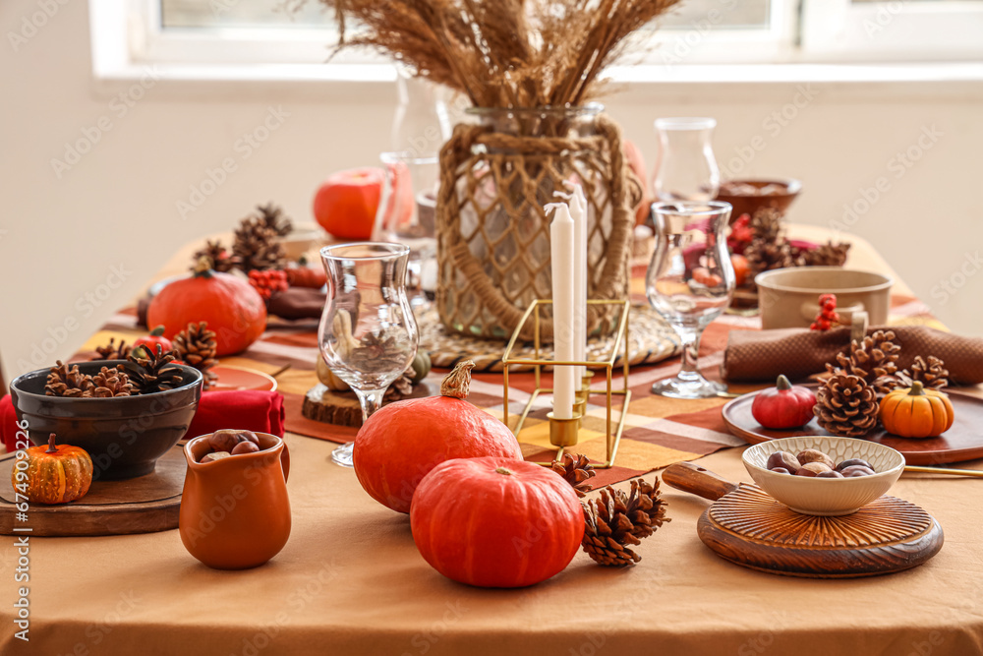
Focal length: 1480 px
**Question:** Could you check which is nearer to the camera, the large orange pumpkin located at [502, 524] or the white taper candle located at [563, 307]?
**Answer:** The large orange pumpkin

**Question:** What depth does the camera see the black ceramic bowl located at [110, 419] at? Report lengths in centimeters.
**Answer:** 122 centimetres

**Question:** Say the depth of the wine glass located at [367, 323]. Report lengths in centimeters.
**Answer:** 132 centimetres

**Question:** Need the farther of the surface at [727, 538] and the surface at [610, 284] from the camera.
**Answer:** The surface at [610, 284]

